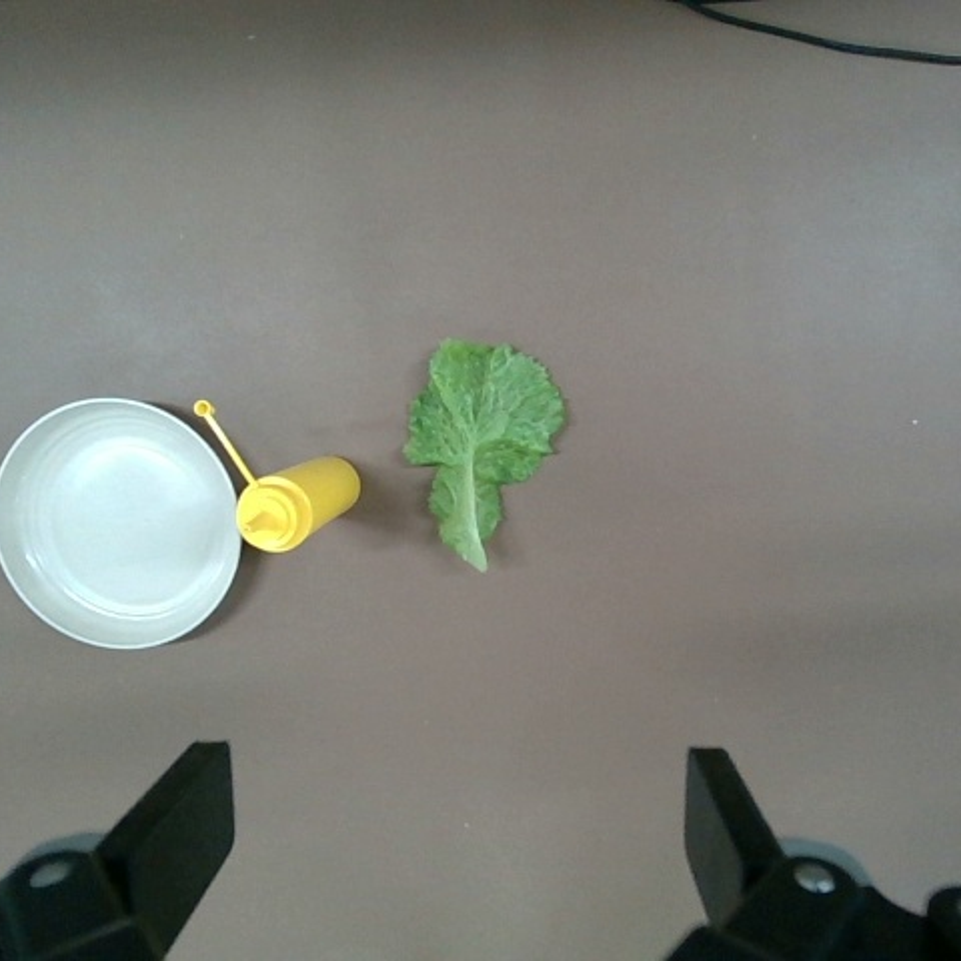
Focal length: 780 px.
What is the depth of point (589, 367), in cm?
59.9
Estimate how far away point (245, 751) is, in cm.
64.5
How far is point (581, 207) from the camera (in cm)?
58.4
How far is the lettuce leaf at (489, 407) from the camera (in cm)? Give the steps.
Actual span ~ 13.8 cm
Edges: (432, 510), (520, 352)
Span in pixels = sqrt((520 - 432)**2 + (510 - 352)**2) = 181 px
Distance = focal length * actual span / span in pixels = 780 * 13.8 / 181 = 59.5 cm
